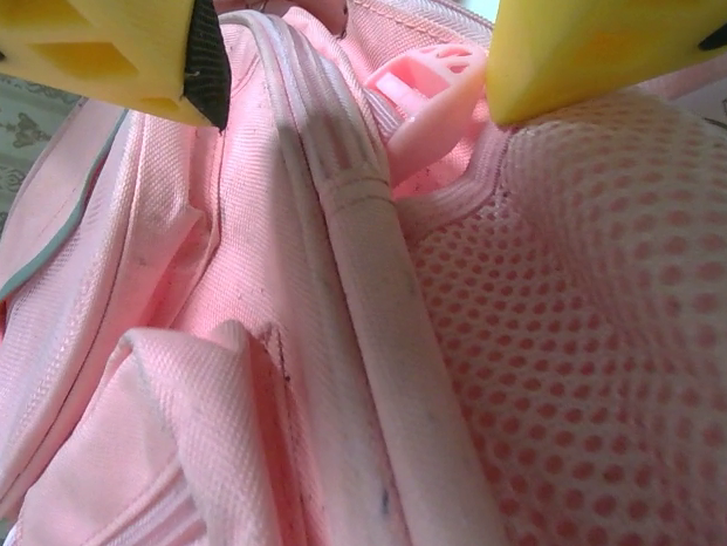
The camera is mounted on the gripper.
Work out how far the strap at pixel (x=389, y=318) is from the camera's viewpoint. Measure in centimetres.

7.0 cm.

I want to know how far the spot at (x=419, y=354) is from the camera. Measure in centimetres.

6.7 cm.

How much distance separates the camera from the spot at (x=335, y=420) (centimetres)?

6.8 cm.

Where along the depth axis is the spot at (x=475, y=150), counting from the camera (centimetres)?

9.2 cm.

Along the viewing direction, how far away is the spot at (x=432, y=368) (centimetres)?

6.6 cm.

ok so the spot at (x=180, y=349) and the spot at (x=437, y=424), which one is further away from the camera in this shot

The spot at (x=180, y=349).

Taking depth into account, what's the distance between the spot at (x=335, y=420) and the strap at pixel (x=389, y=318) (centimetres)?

1.7 cm.

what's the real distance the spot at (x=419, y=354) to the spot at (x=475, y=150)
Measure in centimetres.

4.6 cm.

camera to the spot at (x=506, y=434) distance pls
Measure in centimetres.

6.5 cm.

